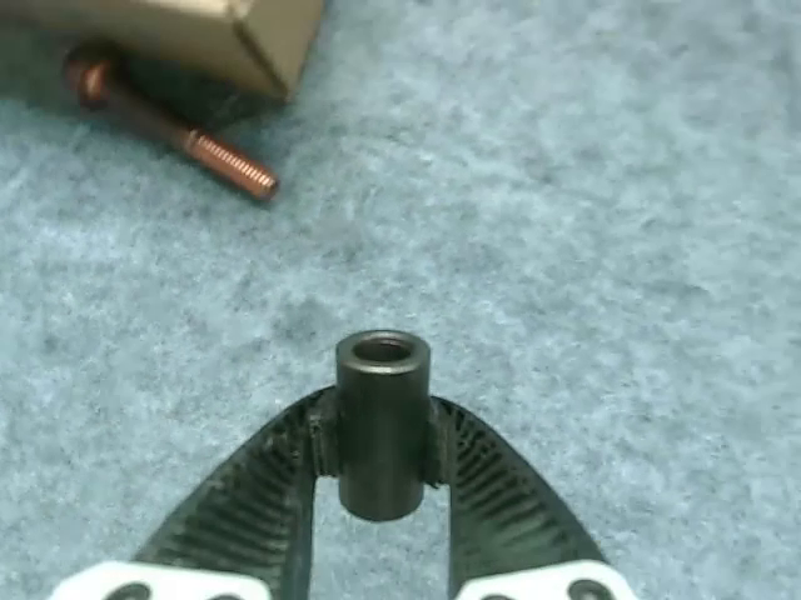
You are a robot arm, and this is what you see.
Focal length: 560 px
width of the dark sleeve at <382, 400>? (Unit: centimeters) Round it. Number only.
Answer: 2
Figure out the length of the dark sleeve at <382, 400>. (Unit: centimeters) Round it. Number only.
Answer: 4
Give me the direct distance from the dark sleeve at <382, 400> to the bolt at <169, 125>. (Unit: centimeters) Round it. Number only.
Answer: 13
